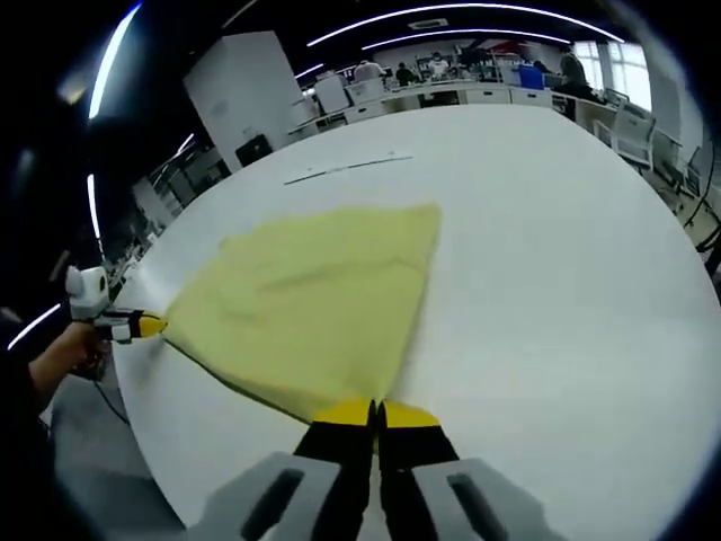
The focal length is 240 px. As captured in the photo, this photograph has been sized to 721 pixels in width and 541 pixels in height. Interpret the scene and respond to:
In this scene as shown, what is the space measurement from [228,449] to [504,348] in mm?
207

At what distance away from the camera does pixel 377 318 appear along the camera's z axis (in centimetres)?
14.9

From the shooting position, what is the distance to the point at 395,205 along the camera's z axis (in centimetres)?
26.0

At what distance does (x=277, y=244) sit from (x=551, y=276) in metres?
0.27

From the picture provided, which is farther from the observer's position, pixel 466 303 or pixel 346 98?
pixel 346 98

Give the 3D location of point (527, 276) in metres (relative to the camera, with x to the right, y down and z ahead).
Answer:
(0.114, -0.008, 0.147)

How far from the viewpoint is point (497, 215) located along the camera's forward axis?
7.81 inches

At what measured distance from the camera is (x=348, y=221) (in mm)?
236

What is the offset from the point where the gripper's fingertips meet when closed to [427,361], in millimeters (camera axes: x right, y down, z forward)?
(22, -12, 7)

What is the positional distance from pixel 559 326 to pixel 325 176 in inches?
17.41

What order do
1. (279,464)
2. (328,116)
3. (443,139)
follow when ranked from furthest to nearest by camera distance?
1. (328,116)
2. (443,139)
3. (279,464)

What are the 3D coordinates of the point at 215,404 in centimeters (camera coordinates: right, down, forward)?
(-13.6, 10.1, 15.6)

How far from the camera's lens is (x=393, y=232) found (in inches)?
7.98

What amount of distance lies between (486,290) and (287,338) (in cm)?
14.4

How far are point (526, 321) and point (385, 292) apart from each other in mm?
97

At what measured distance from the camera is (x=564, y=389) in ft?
0.30

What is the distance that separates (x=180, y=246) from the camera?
562 mm

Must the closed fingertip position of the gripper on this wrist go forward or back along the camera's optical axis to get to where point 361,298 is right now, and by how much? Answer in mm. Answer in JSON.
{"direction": "forward", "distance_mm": 36}

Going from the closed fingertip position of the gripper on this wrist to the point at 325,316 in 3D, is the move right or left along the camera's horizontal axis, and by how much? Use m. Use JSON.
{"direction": "left", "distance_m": 0.044}

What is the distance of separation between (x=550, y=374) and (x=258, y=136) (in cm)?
297.4

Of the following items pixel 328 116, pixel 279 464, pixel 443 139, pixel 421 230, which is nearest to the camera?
pixel 279 464

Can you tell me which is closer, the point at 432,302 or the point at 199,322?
the point at 432,302

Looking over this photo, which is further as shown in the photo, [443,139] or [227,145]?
[227,145]

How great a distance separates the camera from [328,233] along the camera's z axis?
232 millimetres

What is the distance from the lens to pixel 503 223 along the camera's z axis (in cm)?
18.9

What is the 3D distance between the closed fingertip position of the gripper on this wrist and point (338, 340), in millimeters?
43

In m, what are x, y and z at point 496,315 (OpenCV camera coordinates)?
(0.080, 0.017, 0.138)
